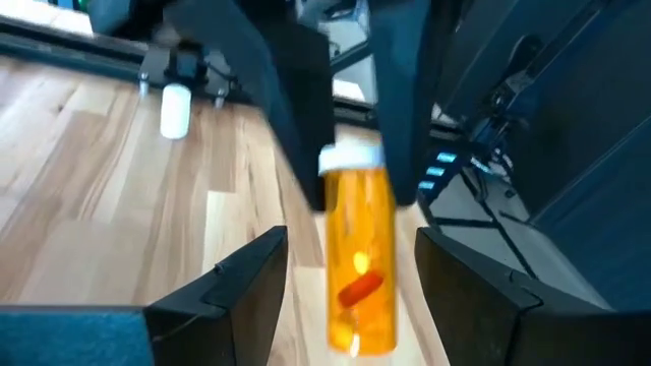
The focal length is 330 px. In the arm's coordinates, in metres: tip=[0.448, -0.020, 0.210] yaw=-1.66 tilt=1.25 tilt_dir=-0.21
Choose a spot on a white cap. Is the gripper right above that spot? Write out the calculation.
White cap: at (347, 156)
Where the gripper would land: (357, 243)
Offset right in the picture ≈ -0.014 m
Offset up in the picture ≈ 0.009 m
Picture right, in the arm's axes = (cos(yaw), sin(yaw)) = (cos(-1.66), sin(-1.66)) = (-0.089, -0.996)
Picture up, in the arm's axes = (-sin(yaw), cos(yaw)) = (0.996, -0.089)
Move = offset right × picture right + offset up × picture up = -0.014 × (-0.089, -0.996) + 0.009 × (0.996, -0.089) = (0.010, 0.013) m
Goal = tip + move = (0.448, -0.020) + (0.010, 0.013) = (0.458, -0.007) m
Distance to move = √(0.010² + 0.013²) = 0.016 m
Lined up (within 0.02 m)? 0.016 < 0.02, so yes
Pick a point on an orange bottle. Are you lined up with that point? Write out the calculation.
Orange bottle: at (360, 204)
Where the gripper would land: (357, 243)
Offset right in the picture ≈ -0.007 m
Offset up in the picture ≈ -0.002 m
Picture right, in the arm's axes = (cos(yaw), sin(yaw)) = (cos(-1.66), sin(-1.66)) = (-0.089, -0.996)
Picture up, in the arm's axes = (-sin(yaw), cos(yaw)) = (0.996, -0.089)
Move = offset right × picture right + offset up × picture up = -0.007 × (-0.089, -0.996) + (-0.002) × (0.996, -0.089) = (-0.001, 0.007) m
Goal = tip + move = (0.448, -0.020) + (-0.001, 0.007) = (0.447, -0.013) m
Distance to move = √((-0.001)² + 0.007²) = 0.007 m
Lined up (within 0.02 m)? 0.007 < 0.02, so yes
